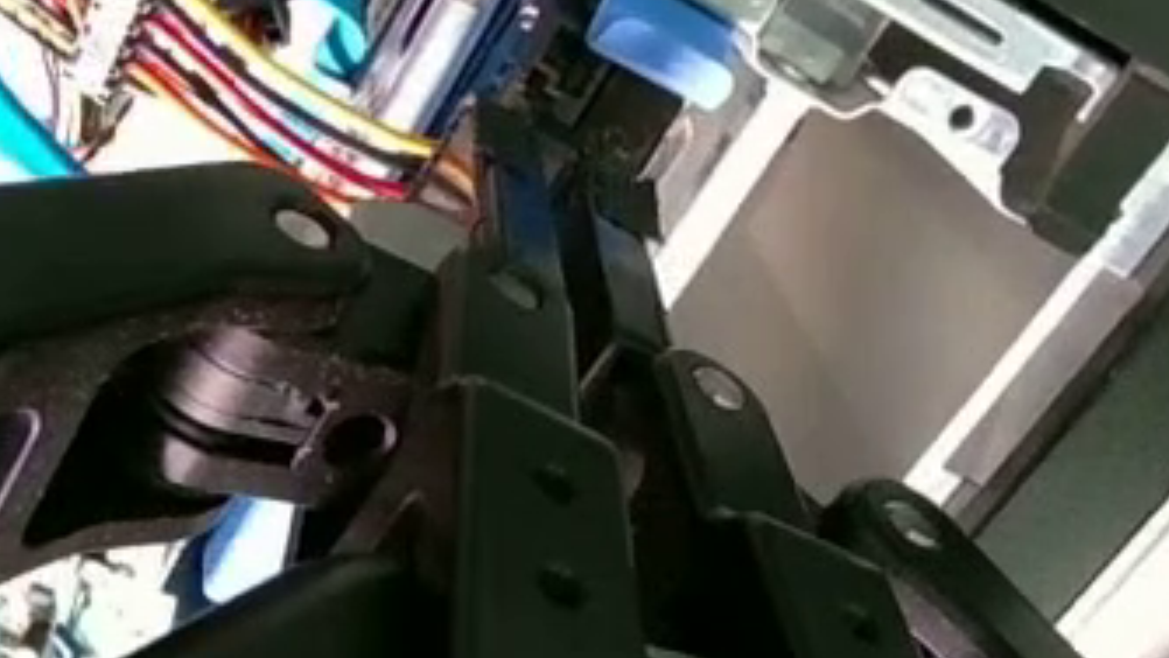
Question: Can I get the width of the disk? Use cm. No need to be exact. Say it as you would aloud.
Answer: one centimetre

